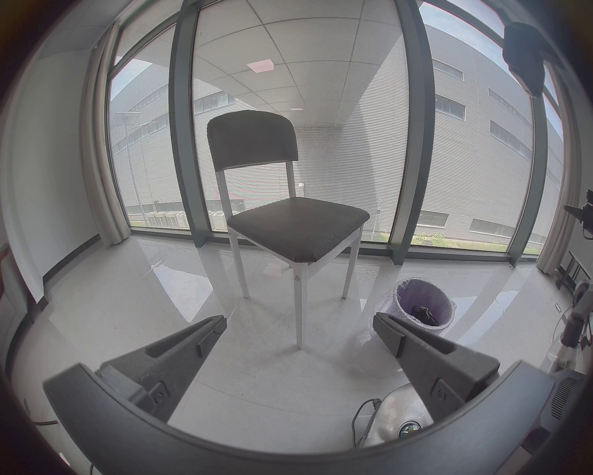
(1) how far is point (152, 187) from point (254, 358) in real life
Solution: I get 165.3 cm.
(2) Compute the depth of point (318, 312) in camera coordinates.
Solution: 67.5 cm.
(3) Is the camera more than 100 cm away from point (254, 358)? (yes/no)
Solution: No
(4) Tell me how far into the scene point (266, 237) sits, measured from the camera.
Solution: It's roughly 39.2 cm from the lens.
(5) Estimate how far from the lens point (252, 314) is.
Solution: Depth: 66.8 cm.
(6) Depth estimate for point (181, 250), please.
Solution: 111.8 cm.
